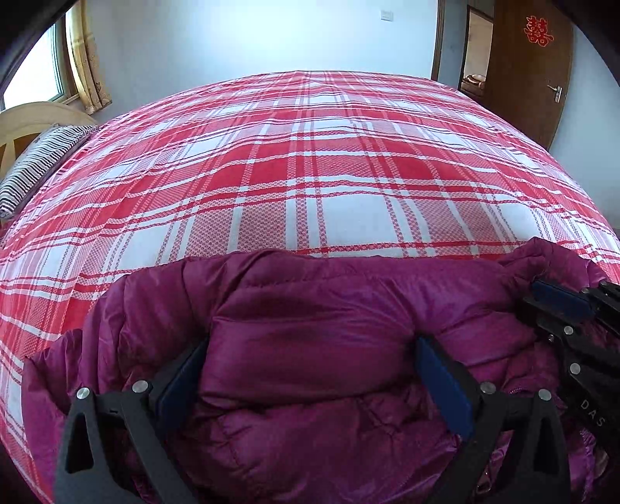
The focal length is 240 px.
- How far do you reckon the jacket at (310, 349) is from the bed at (310, 175) (inches)? Round it. Return JSON.
- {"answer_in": 5}
- So how far away from us is the jacket at (310, 349) in this picture (inches)? Round it. Return JSON.
- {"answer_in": 3}
- Which of the bed at (310, 175) or the surface at (195, 280) is the shorter distance from the camera? Return JSON.
- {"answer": "surface at (195, 280)"}
- Find the distance between the surface at (183, 303) and the camera. Report lengths in inches. Round it. Return JSON.
- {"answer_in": 4}
- Where along the depth axis is the surface at (171, 180), counting from the camera (inches)? Round it. Return JSON.
- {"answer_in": 8}
